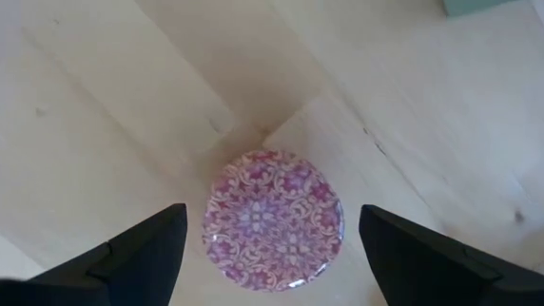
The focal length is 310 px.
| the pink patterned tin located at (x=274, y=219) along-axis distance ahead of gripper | 15 millimeters. |
